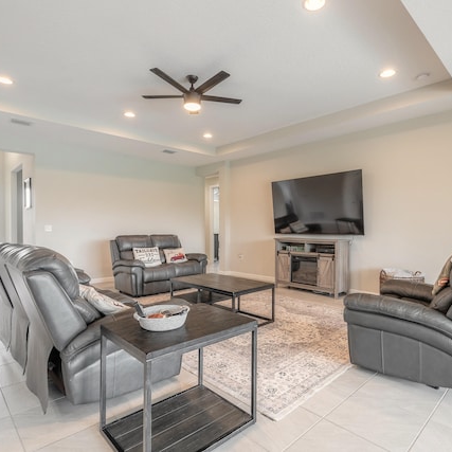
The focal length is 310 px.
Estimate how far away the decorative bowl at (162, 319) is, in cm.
155.2
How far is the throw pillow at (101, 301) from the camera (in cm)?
203.1
